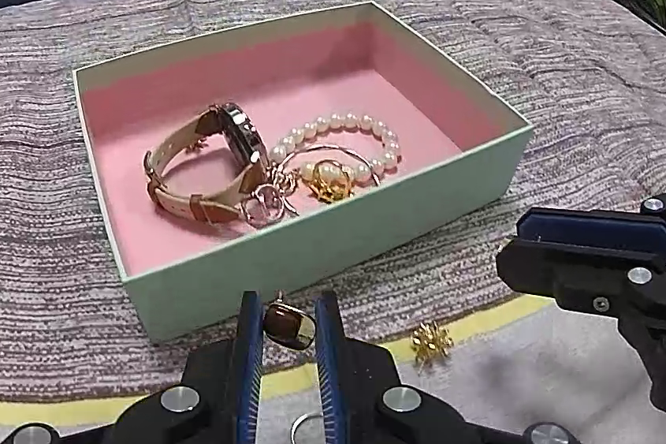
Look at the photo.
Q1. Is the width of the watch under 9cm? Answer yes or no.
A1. yes

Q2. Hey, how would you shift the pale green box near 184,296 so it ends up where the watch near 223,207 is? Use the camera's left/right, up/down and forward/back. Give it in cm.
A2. right by 0.9cm, up by 3.0cm and forward by 4.9cm

